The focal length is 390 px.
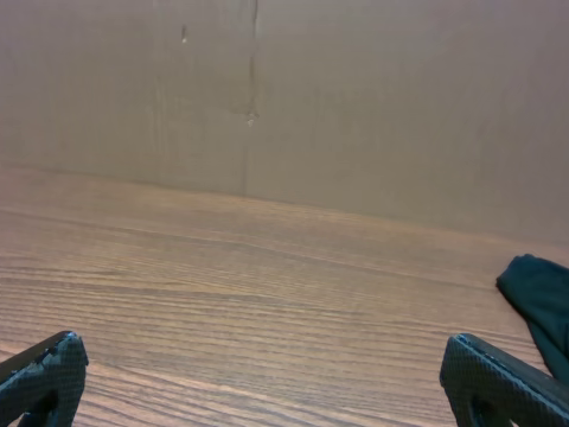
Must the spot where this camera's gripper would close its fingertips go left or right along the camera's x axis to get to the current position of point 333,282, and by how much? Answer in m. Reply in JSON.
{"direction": "right", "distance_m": 0.061}

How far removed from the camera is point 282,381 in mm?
312

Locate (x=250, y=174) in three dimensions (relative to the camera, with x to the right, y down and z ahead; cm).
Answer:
(-5.5, -6.2, 62.0)

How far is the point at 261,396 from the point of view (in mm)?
296

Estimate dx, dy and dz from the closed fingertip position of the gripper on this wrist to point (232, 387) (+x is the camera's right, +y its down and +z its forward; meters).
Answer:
(-0.035, 0.102, 0.206)

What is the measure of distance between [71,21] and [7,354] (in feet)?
1.527

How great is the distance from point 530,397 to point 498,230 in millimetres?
629

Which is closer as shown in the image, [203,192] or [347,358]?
[347,358]

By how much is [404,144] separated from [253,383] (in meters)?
0.412

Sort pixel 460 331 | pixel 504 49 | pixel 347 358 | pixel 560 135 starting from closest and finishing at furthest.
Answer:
pixel 347 358 < pixel 460 331 < pixel 504 49 < pixel 560 135

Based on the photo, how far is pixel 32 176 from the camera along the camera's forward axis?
61.9 centimetres

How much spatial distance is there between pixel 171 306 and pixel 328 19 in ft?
1.351

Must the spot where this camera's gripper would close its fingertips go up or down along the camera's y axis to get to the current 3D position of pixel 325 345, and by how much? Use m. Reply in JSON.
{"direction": "down", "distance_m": 0.086}

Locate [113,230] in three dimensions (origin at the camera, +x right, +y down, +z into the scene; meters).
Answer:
(-0.225, 0.023, 0.492)

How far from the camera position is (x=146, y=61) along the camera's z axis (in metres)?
0.552

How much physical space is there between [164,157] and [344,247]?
0.323 metres

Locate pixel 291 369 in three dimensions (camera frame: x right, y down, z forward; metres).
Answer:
(0.005, 0.131, 0.325)

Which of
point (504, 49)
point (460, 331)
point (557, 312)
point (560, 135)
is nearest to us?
point (460, 331)

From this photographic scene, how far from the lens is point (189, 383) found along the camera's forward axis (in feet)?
0.976

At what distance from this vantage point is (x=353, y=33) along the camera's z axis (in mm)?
516

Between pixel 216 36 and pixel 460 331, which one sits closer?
pixel 460 331

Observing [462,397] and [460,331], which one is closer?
[462,397]

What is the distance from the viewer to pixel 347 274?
1.529 ft

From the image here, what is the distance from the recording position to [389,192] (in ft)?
2.009

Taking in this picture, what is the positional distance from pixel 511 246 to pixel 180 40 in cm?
57.1

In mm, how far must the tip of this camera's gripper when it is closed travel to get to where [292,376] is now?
245

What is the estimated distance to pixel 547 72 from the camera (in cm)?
51.8
